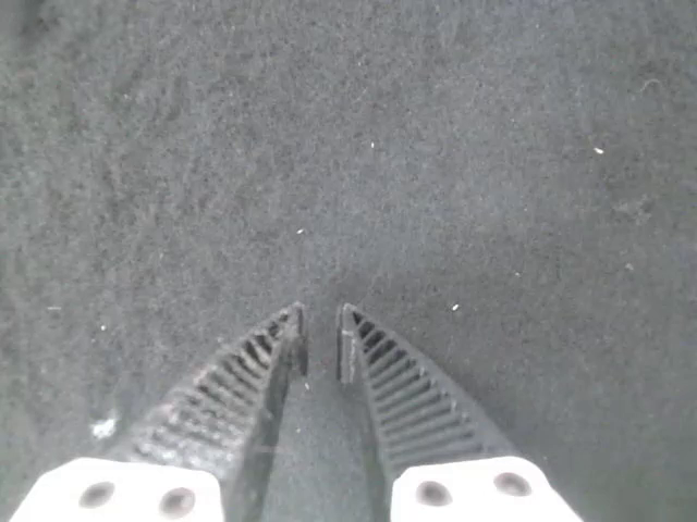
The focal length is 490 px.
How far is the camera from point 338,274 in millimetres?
150

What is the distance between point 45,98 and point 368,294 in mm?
121

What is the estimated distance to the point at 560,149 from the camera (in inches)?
5.76

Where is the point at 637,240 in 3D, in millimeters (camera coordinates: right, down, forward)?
(86, -4, 144)

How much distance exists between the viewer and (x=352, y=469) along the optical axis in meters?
0.142

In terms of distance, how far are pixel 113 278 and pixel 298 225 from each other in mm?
60

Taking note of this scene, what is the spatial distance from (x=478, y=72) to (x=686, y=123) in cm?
6.2

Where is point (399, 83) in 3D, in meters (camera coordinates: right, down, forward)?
(0.017, -0.052, 0.150)

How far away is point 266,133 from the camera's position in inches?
6.02

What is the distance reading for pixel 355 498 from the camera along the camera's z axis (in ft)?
0.464

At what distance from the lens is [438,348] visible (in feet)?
0.483

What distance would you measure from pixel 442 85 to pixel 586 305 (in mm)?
78

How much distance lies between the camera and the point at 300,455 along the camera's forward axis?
0.467 feet

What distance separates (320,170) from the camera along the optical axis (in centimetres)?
15.1

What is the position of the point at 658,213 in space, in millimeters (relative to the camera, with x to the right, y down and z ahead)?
(92, -12, 144)

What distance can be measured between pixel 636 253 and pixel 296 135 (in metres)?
0.106

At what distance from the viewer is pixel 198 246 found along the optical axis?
15.3cm

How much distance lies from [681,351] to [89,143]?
0.619ft
